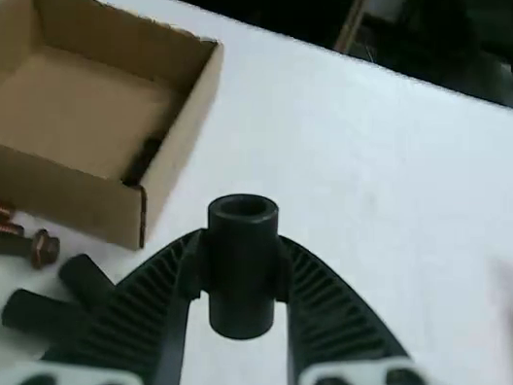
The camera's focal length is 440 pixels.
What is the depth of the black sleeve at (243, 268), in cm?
12.5
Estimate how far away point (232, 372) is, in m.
0.218
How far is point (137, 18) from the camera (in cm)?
32.3
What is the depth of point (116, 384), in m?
0.073
